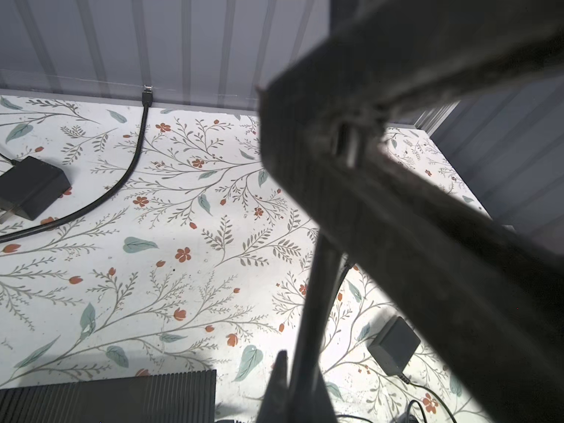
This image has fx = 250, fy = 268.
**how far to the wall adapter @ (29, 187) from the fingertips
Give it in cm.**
29.6 centimeters.

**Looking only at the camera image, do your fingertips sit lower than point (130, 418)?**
No.

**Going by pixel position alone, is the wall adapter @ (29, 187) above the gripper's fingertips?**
Yes.

